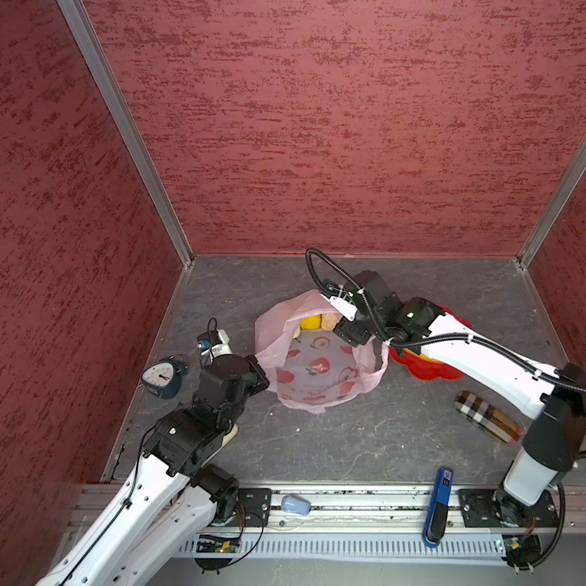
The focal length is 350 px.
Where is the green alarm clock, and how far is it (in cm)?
(162, 377), 90.3 cm
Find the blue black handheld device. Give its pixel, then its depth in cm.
(445, 475), 76.7 cm
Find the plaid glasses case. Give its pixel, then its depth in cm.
(490, 419), 84.5 cm
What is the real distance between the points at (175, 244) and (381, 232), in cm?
70.1
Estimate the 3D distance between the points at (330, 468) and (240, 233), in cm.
78.4
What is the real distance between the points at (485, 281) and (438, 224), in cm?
24.9
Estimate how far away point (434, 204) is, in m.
1.103
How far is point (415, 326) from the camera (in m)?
0.543
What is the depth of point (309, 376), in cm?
95.4
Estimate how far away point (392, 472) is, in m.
0.804
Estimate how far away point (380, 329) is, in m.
0.573
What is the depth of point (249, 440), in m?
0.846
